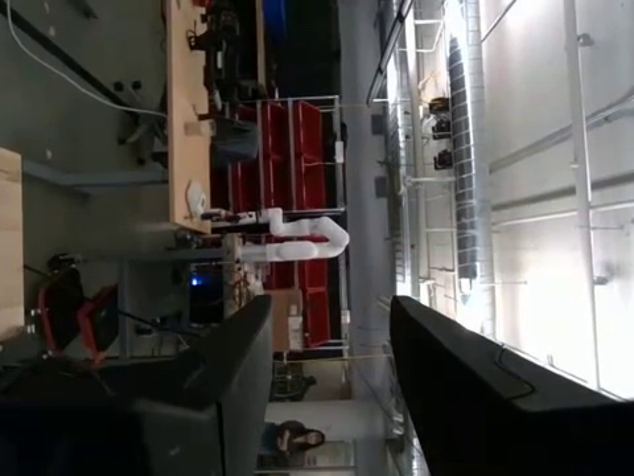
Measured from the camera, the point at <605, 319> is two hundred seventy-seven centimetres away.
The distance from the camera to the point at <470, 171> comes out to three hundred eighty-seven centimetres.
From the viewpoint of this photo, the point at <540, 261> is three hundred thirty-six centimetres away.
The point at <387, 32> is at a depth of five hundred eighteen centimetres.
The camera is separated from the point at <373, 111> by five hundred nineteen centimetres.
